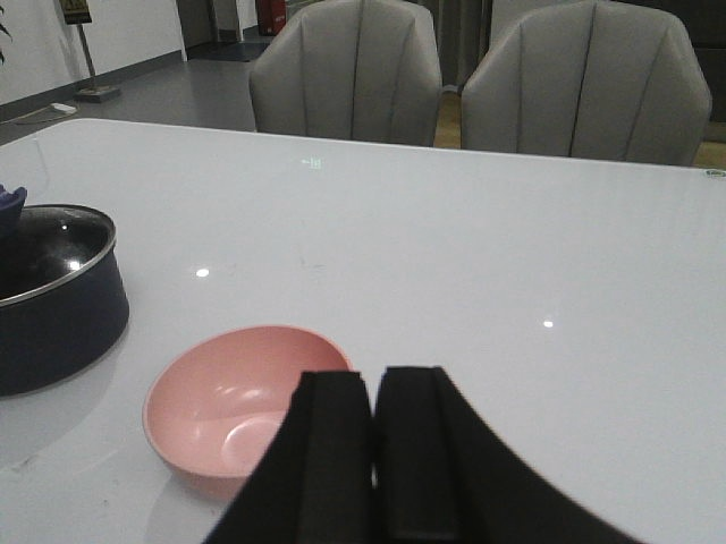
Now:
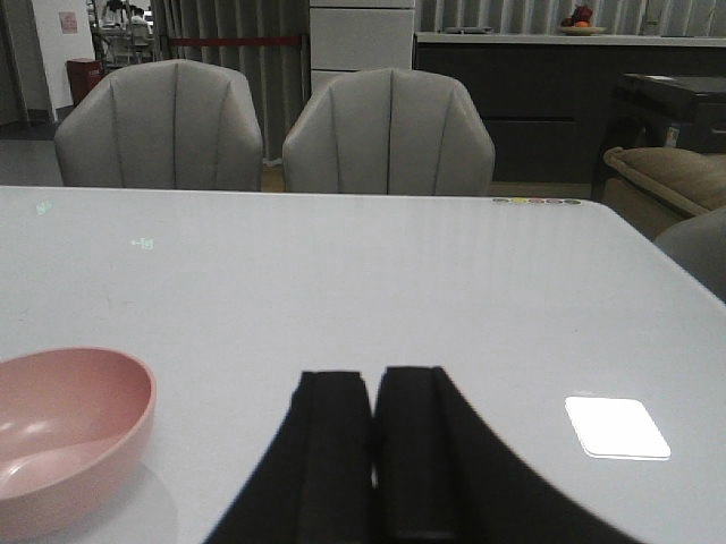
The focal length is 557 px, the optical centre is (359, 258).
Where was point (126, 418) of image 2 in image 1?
hidden
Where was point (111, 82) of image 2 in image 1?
[301, 19]
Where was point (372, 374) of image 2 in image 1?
[553, 380]
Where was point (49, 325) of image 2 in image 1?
[253, 282]
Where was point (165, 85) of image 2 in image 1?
[350, 23]
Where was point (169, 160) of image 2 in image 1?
[348, 99]
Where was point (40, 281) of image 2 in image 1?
[244, 235]
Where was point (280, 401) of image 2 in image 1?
hidden
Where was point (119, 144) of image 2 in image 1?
[304, 83]
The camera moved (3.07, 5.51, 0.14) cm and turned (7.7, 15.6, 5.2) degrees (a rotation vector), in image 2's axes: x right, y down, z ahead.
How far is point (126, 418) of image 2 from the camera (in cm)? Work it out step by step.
Match in image 1: hidden, so can't triangulate
Depth by eye ≈ 37.6 cm
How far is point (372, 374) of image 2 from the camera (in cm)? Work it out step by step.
Match in image 1: (553, 380)
Lens distortion: small
Without the rotation = (553, 380) rotated by (-7.7, -15.6, -5.2) degrees = (411, 441)
Shift in y = 441 − 374 = 67 px
Pixels from centre = 441 − 258 = 183 px
Depth = (focal length × move down − pixels from centre × move ahead) ÷ shift = (557 × 5.51 − 183 × 0.14) ÷ 67 = (3069.07 − 25.62) ÷ 67 = 3043.45 ÷ 67 = 45.4 cm
